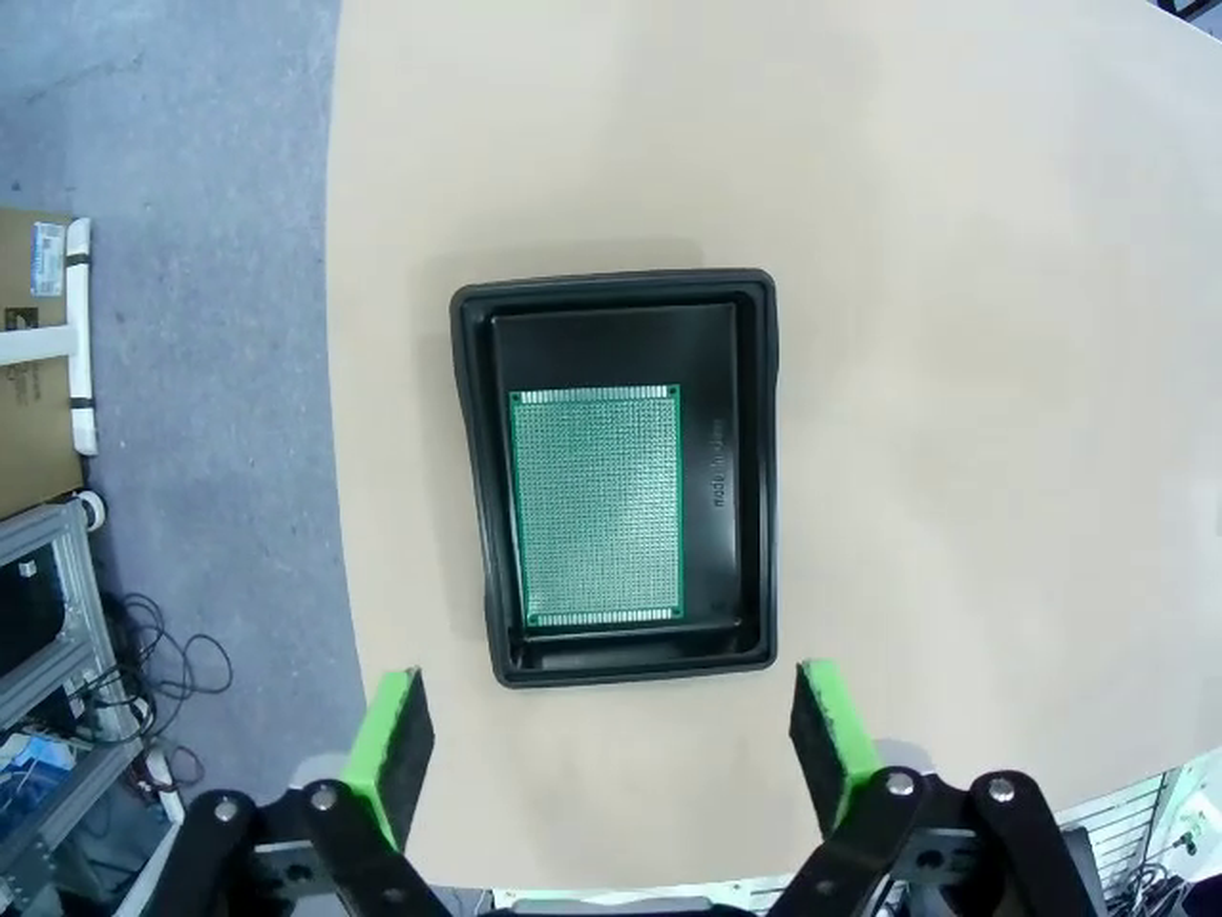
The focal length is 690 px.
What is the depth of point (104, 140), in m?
1.013
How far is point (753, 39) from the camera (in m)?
0.284
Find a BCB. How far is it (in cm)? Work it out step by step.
Location: (596, 505)
Endpoints: (593, 389), (602, 624)
Span in pixels = sqrt((602 - 593)**2 + (624 - 389)**2) = 235 px
Real span ~ 11.8 cm
Distance = focal length * real span / span in pixels = 690 * 11.8 / 235 = 34.6 cm
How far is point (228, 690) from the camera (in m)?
1.295
